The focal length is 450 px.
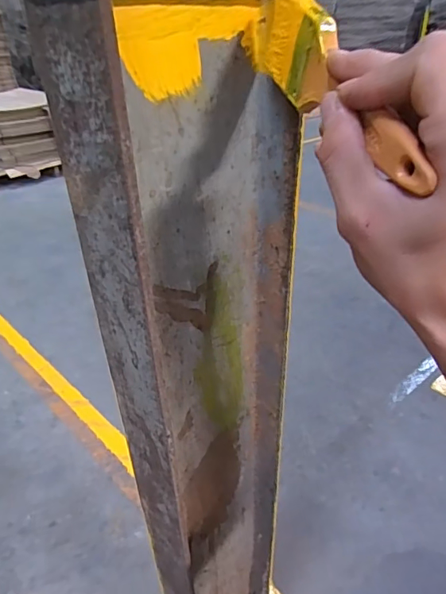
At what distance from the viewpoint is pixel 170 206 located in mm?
323

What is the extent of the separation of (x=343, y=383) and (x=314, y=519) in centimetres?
53.8

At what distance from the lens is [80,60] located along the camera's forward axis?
24.2 centimetres

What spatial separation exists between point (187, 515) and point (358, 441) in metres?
0.911

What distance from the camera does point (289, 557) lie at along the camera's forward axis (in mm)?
977

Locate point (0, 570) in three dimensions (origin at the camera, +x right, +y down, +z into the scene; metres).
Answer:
(-0.518, 0.636, 0.976)

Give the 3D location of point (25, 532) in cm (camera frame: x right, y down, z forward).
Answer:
(-49.3, 58.9, 106.1)

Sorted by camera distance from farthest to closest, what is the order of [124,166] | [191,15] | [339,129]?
[191,15]
[124,166]
[339,129]

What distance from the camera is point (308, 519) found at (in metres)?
1.062

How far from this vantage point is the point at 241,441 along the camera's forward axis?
51.1 cm

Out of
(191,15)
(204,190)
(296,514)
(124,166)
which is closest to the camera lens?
(124,166)

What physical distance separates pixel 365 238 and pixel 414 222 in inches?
0.88

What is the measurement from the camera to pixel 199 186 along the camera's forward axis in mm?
335

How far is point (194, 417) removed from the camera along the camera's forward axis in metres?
0.428

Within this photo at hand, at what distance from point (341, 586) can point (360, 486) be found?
0.276 m

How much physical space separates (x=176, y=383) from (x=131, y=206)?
18.1 cm

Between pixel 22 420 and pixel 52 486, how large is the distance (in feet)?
1.051

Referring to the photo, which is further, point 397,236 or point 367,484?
point 367,484

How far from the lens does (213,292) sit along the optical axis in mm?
385

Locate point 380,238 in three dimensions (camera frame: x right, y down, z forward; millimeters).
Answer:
(70, -25, 206)

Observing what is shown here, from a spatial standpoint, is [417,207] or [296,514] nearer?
[417,207]

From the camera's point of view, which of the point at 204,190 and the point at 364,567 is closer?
the point at 204,190

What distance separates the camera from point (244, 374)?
465mm
